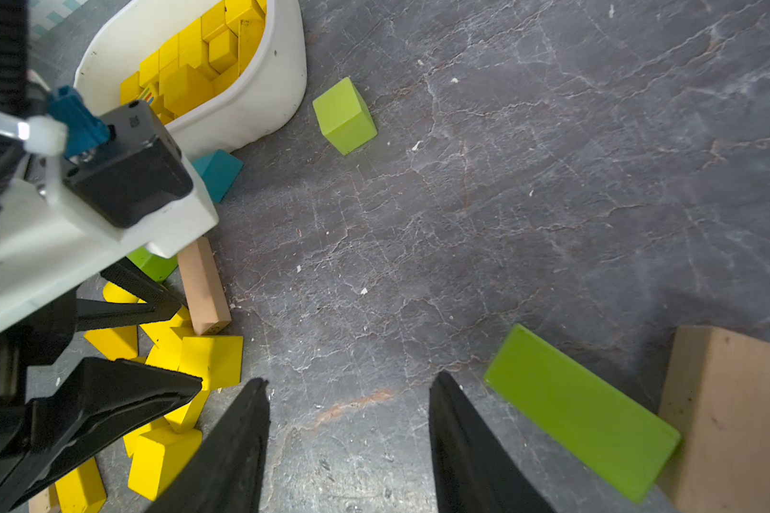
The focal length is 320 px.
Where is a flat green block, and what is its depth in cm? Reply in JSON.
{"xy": [582, 411], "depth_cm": 12.4}
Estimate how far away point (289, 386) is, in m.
0.21
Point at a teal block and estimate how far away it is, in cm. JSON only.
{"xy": [218, 174], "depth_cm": 26.7}
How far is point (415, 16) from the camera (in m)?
0.24
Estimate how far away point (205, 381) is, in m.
0.21
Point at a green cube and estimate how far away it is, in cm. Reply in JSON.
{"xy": [344, 115], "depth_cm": 20.8}
